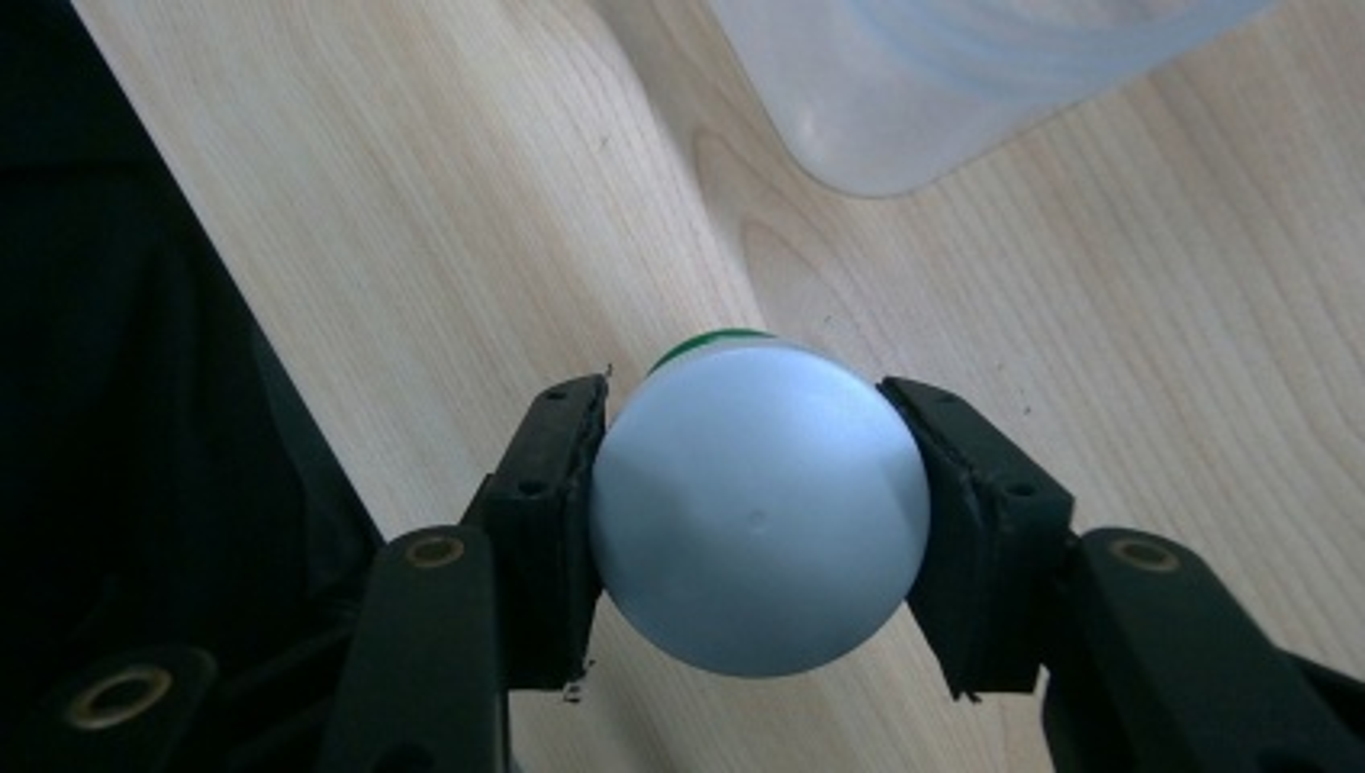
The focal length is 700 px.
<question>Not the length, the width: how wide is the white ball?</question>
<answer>3.9 cm</answer>
